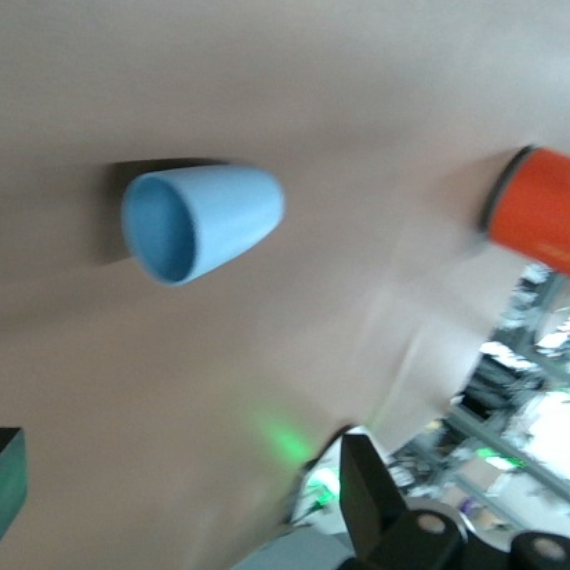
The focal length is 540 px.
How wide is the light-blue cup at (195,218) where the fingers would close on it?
roughly 6.9 cm
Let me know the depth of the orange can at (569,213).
roughly 79.2 cm
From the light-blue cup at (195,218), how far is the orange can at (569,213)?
roughly 70.9 cm
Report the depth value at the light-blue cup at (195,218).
roughly 33.5 cm
